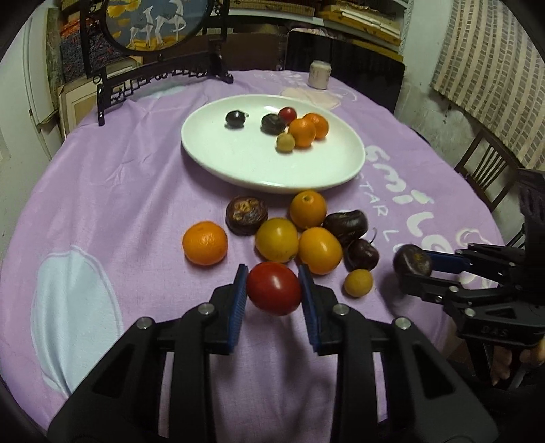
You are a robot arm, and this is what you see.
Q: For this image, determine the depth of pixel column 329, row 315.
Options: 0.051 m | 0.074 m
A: 0.074 m
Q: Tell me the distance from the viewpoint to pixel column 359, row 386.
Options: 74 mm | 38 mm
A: 38 mm
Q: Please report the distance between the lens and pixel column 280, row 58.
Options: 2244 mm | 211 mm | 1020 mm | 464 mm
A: 1020 mm
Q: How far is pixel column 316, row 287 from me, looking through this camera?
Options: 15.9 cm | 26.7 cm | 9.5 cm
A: 9.5 cm
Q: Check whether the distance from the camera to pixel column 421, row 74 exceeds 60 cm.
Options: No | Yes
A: Yes
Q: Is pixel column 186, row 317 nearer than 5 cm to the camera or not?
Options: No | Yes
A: No
